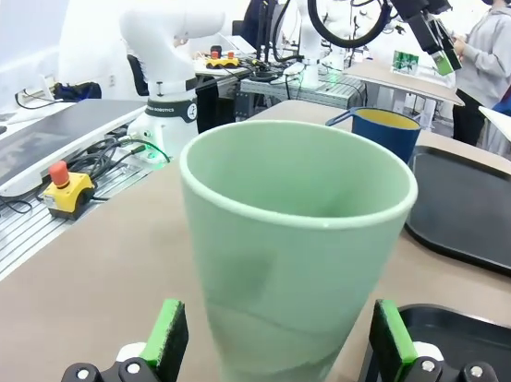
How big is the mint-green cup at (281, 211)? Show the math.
Physical size ≈ 11.7 cm
Endpoints: (217, 349), (322, 126)
Size in the image = √((322 - 217)² + (349 - 126)²) = 246 px
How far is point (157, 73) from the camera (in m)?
0.647
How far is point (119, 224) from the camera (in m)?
0.337
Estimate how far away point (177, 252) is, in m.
0.312
